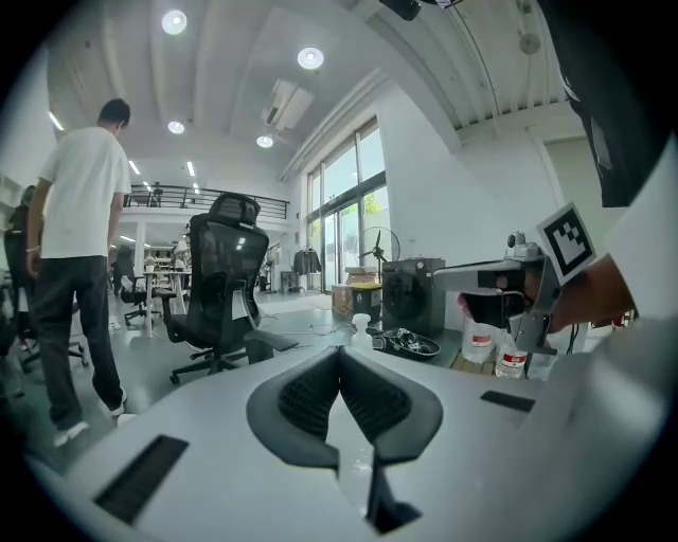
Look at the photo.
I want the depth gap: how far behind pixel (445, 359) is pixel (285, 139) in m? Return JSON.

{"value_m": 3.33}

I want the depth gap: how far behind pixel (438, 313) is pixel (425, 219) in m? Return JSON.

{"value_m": 0.67}

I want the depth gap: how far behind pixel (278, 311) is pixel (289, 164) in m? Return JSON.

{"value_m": 2.37}

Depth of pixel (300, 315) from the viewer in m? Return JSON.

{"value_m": 2.72}

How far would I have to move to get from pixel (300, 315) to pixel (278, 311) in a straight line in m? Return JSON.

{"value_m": 0.58}

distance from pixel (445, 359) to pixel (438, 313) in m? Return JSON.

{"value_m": 0.59}

